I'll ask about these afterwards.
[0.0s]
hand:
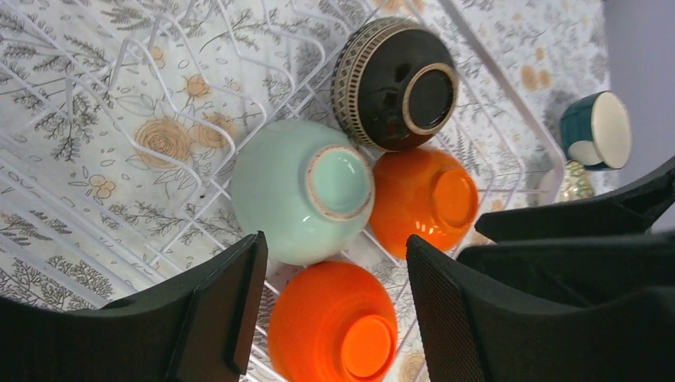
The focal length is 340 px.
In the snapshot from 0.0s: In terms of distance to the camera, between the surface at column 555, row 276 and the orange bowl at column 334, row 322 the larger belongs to the orange bowl at column 334, row 322.
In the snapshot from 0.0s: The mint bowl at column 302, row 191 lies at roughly 22.7 cm from the camera.
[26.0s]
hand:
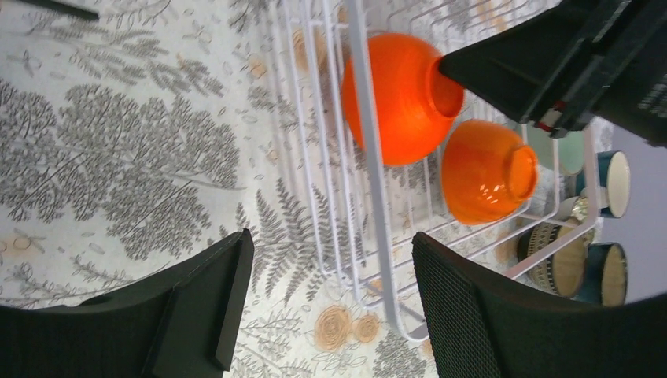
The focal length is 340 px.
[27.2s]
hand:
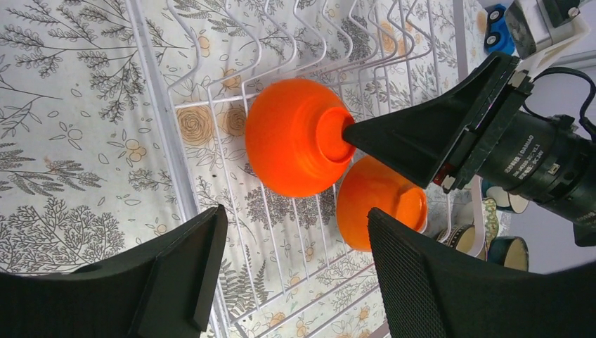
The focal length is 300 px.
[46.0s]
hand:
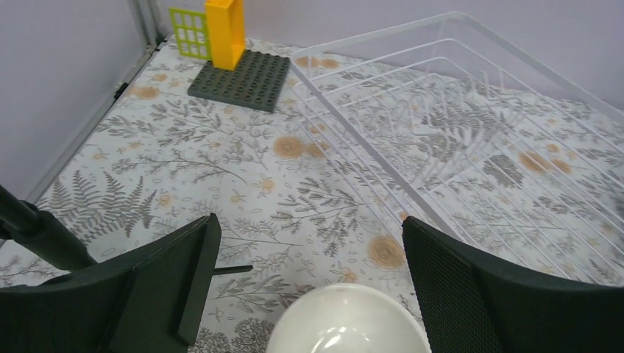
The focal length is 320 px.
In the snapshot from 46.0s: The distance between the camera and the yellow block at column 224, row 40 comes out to 45.0 cm.
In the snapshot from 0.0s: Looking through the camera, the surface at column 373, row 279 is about 28.2 cm away.
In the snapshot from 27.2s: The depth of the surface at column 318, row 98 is 24.5 cm.
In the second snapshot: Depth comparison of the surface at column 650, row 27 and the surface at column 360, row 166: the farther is the surface at column 360, row 166.
